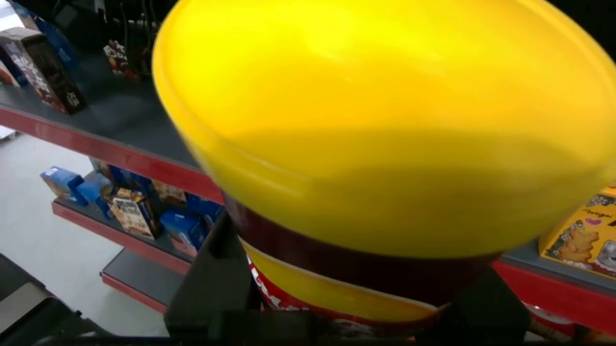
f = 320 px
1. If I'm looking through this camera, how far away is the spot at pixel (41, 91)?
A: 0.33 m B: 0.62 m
B
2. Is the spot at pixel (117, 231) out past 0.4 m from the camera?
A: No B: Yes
B
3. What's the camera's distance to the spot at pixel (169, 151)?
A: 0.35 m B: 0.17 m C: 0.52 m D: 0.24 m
C
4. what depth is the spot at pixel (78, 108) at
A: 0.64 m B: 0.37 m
A
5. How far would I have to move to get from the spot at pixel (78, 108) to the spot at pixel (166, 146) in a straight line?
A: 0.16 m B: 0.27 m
B
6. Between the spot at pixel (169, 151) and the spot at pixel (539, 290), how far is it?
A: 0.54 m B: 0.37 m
A
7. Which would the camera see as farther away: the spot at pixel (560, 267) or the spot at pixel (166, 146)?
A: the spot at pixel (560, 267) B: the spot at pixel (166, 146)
B
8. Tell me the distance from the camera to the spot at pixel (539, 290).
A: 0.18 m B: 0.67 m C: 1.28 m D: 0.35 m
D
